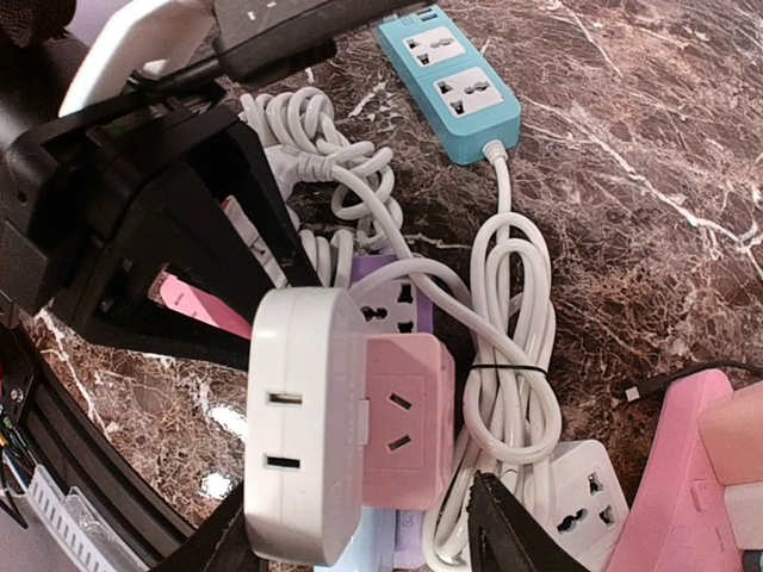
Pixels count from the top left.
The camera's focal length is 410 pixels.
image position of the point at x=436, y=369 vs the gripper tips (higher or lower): Higher
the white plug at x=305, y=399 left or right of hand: Left
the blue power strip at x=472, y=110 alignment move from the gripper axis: 59 mm to the right and 86 mm up
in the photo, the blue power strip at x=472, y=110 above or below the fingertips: Above
